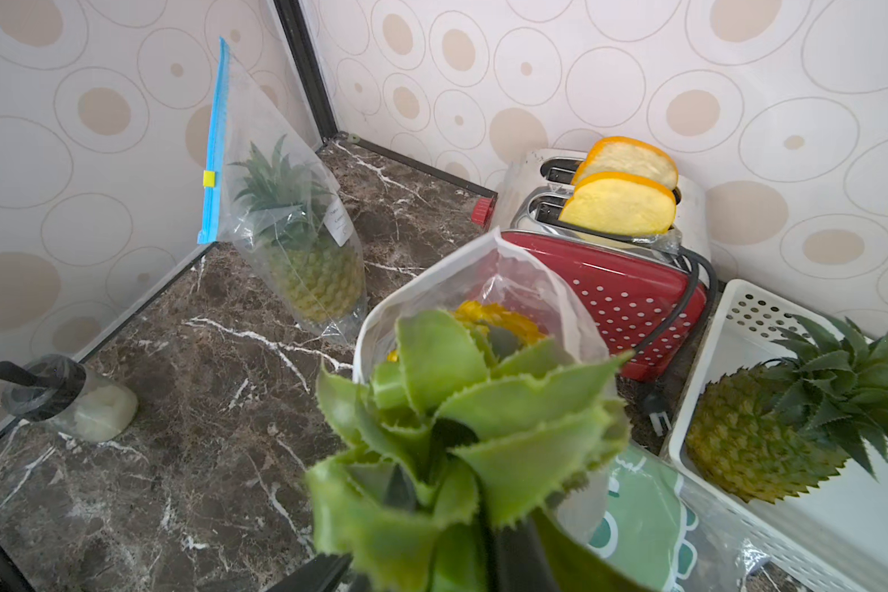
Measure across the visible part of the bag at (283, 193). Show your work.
Real size ≈ 13.0 cm
Edge pixels: (225, 240), (322, 163)
Size in pixels = sqrt((322 - 225)^2 + (240 - 163)^2) = 124 px
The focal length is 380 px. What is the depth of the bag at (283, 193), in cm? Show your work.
Depth = focal length * real size / size in pixels = 380 * 13.0 / 124 = 39.8 cm
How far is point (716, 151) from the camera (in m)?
0.491
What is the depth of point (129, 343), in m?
0.550
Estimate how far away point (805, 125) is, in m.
0.426
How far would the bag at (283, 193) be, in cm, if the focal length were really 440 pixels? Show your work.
Depth = focal length * real size / size in pixels = 440 * 13.0 / 124 = 46.1 cm
